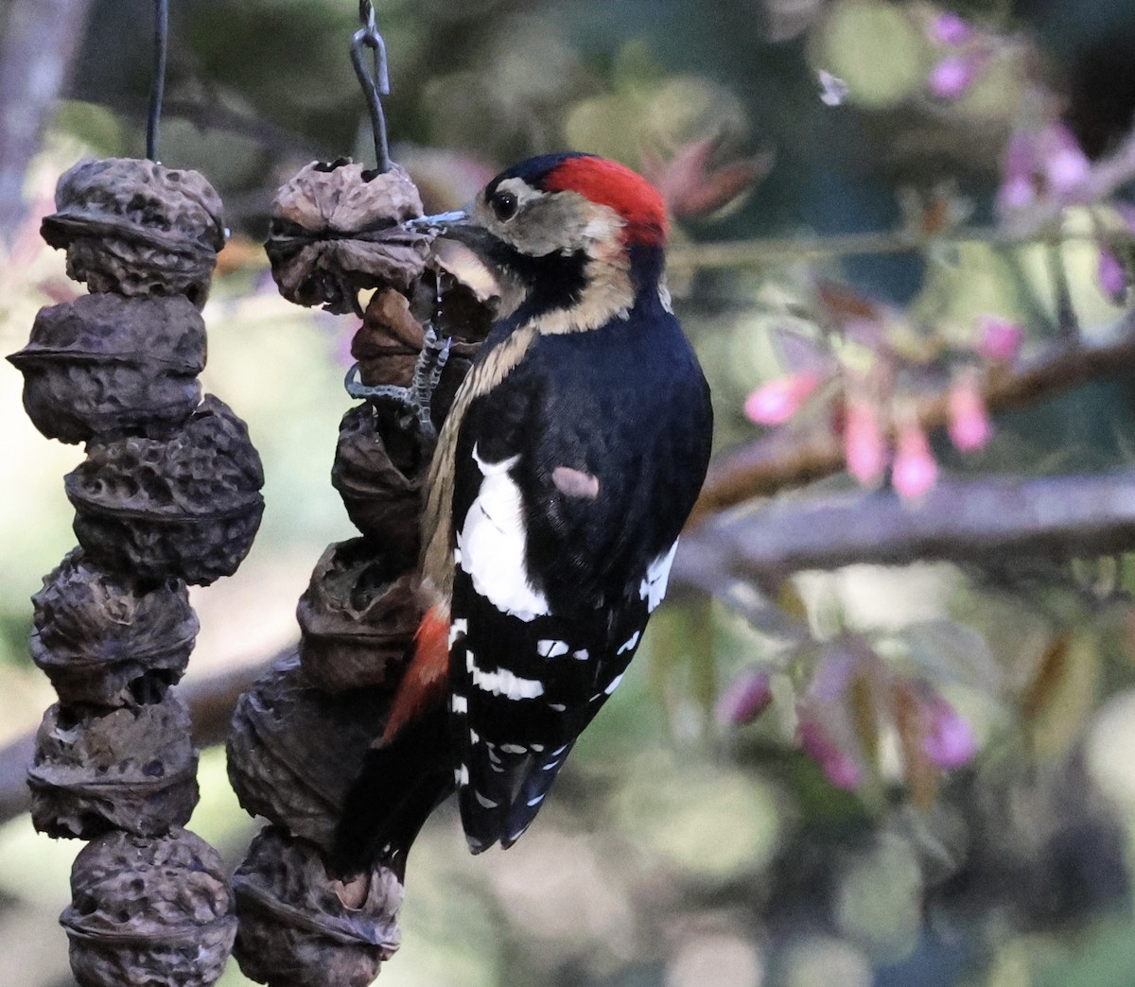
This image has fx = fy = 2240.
Give your best guess for how wide the walnut shell seen at <300, 749> is. [millimetres] A rough figure will do. Answer in JSON.
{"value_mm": 33}
need width of the woodpecker seen at <555, 482>
[millimetres] A rough figure will do. Answer in JSON.
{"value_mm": 52}
What distance separates the walnut shell seen at <300, 749> from the camera (millimetres)? A rough figure will do. Answer in JSON.
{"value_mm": 432}
